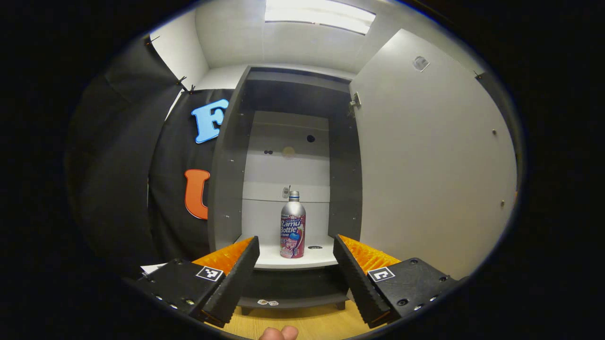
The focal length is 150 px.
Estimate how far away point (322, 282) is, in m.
0.410
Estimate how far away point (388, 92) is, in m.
0.261
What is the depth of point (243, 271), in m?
0.089
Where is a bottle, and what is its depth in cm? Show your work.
Location: (293, 210)
Opposite edges: (280, 224), (305, 224)
Span in the image = 305 − 280 = 25 px
True span ≈ 5.9 cm
Depth = focal length × true span ÷ span in the image = 150 × 5.9 ÷ 25 = 35.4 cm
